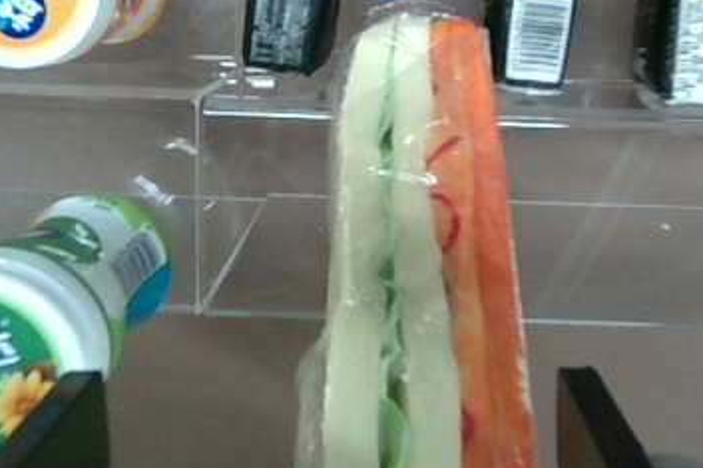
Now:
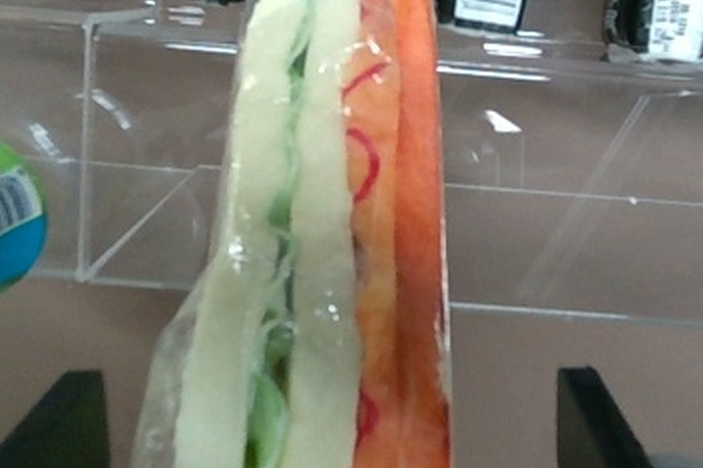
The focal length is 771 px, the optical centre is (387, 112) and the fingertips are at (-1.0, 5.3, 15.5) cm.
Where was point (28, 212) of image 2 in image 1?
[158, 261]
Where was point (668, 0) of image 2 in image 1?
[688, 54]
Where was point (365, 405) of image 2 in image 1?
[466, 418]
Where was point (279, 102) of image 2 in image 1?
[375, 174]
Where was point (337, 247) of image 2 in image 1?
[433, 293]
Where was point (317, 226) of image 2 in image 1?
[416, 276]
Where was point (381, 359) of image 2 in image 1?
[475, 381]
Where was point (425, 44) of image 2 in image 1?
[488, 115]
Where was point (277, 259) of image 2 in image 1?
[388, 305]
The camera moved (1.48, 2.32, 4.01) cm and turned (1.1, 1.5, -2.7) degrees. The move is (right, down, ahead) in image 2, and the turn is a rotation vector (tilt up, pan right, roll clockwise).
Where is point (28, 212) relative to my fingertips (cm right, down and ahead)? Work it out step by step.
In image 1: (158, 261)
Lens distortion: small
With the camera's turn undone = (158, 261) rotated by (-1.1, -1.5, 2.7) degrees = (128, 266)
Disparity in x = 128 - 28 = 100 px
Pixels from centre = 128 - 387 = -259 px
Depth = (focal length * move right - pixels from centre * move ahead) / disparity = (771 * 1.48 - (-259) * 4.01) / 100 = (1141.08 - (-1038.59)) / 100 = 2179.67 / 100 = 21.8 cm
Right of the camera = (x - centre x) * depth / focal length = (28 - 387) * 21.8 / 771 = -10.2 cm
Down from the camera = (y - centre y) * depth / focal length = (212 - 112) * 21.8 / 771 = 2.8 cm
From the fingertips = (right, down, depth) - fingertips = (-10.2, 2.8, 21.8) - (-1.0, 5.3, 15.5) = (-9.2, -2.5, 6.3) cm
Would the fingertips close on that exact spot? no
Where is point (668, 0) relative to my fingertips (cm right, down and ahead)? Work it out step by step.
In image 1: (688, 54)
Lens distortion: small
With the camera's turn undone = (688, 54) rotated by (-1.1, -1.5, 2.7) degrees = (667, 83)
Disparity in y = 83 - 0 = 83 px
Pixels from centre = 83 - 112 = -29 px
Depth = (focal length * move down - pixels from centre * move ahead) / disparity = (771 * 2.32 - (-29) * 4.01) / 83 = (1788.72 - (-116.29)) / 83 = 1905.01 / 83 = 23.0 cm
Right of the camera = (x - centre x) * depth / focal length = (668 - 387) * 23.0 / 771 = 8.4 cm
Down from the camera = (y - centre y) * depth / focal length = (0 - 112) * 23.0 / 771 = -3.3 cm
From the fingertips = (right, down, depth) - fingertips = (8.4, -3.3, 23.0) - (-1.0, 5.3, 15.5) = (9.4, -8.6, 7.5) cm
Would the fingertips close on that exact spot? no
